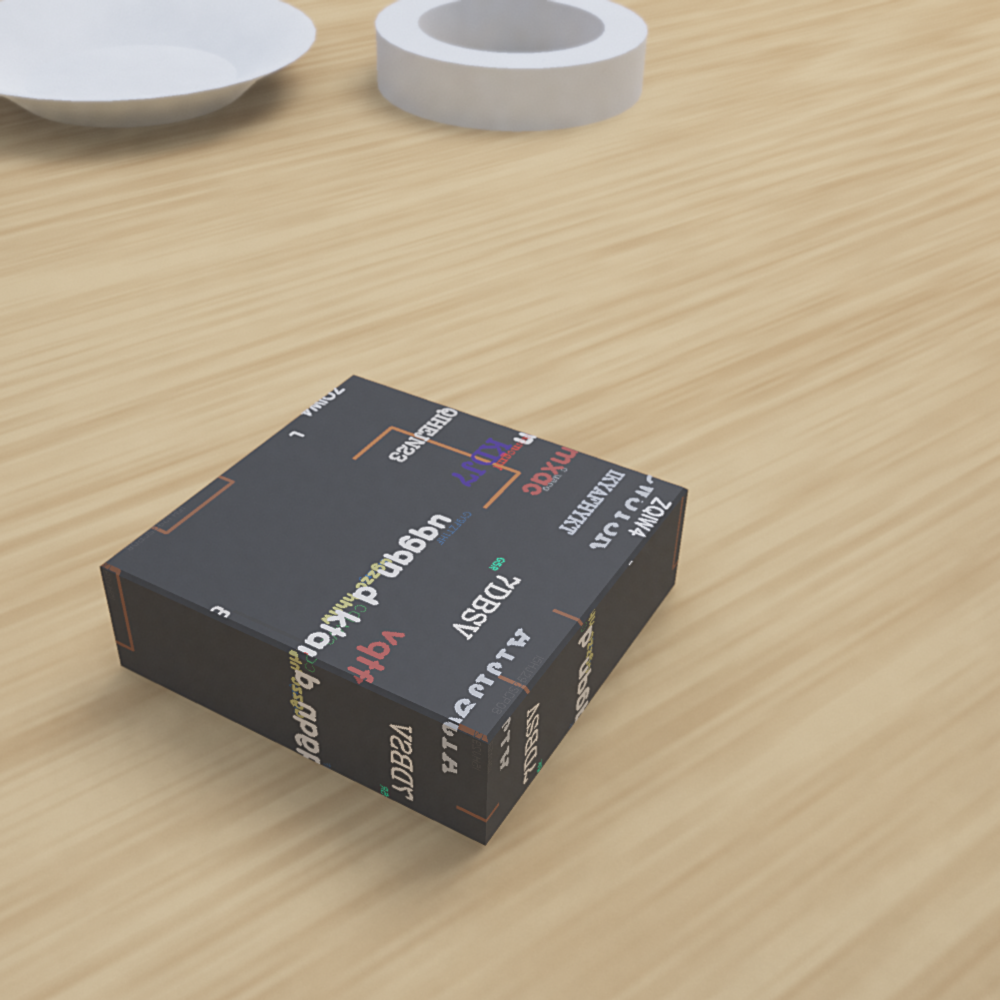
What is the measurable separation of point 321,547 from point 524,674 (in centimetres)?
5.0

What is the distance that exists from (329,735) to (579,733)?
0.155 feet

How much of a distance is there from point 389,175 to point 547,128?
0.243 ft

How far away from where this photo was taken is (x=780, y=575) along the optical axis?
27.5 cm

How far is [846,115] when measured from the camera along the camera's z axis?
0.50 meters

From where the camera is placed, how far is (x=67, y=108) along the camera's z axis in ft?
1.49

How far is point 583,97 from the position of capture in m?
0.48

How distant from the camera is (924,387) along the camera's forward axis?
13.34 inches

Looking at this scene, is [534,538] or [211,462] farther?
[211,462]

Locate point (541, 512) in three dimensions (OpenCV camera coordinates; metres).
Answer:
(0.008, 0.002, 0.246)

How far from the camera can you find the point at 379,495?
0.818ft

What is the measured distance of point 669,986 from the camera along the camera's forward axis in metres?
0.20

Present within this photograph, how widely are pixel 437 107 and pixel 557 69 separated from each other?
4.8 centimetres

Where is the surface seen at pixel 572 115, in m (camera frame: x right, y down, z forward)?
(0.028, -0.147, 0.483)

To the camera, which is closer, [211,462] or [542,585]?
[542,585]

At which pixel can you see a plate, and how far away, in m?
[141, 56], 0.528 m

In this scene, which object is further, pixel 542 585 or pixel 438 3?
pixel 438 3

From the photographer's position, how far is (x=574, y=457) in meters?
0.26
